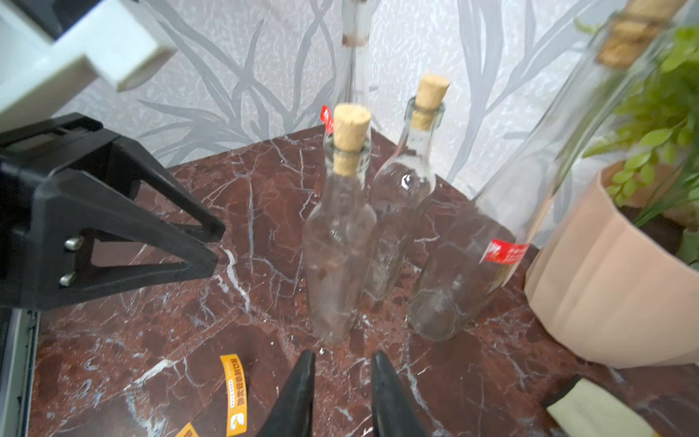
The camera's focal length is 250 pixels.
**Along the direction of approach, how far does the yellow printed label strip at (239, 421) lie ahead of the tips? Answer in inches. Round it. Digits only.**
3

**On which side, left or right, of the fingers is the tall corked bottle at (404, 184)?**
right

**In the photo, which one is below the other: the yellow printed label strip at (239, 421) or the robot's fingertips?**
the yellow printed label strip at (239, 421)

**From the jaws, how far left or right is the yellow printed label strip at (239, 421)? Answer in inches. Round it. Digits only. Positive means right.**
-4

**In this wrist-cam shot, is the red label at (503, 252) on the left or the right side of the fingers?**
right

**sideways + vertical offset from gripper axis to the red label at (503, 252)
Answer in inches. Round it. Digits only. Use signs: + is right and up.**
5, -1

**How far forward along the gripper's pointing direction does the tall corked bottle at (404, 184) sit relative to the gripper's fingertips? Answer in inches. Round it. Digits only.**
6

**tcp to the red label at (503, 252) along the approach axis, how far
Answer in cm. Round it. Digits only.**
11

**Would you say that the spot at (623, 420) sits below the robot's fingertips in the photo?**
yes

